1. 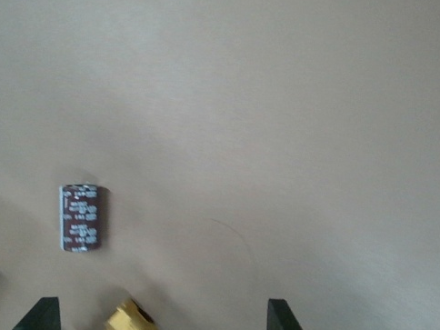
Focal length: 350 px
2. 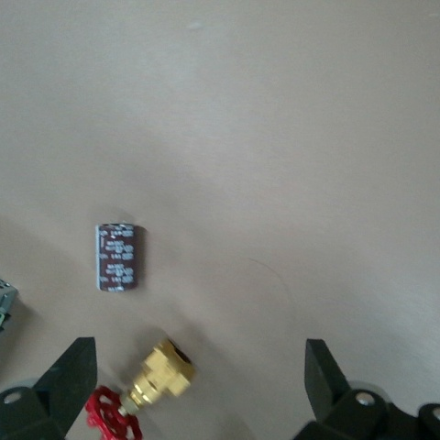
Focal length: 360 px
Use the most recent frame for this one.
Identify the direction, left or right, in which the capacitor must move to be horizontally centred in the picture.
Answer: right
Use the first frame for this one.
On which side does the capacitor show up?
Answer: left
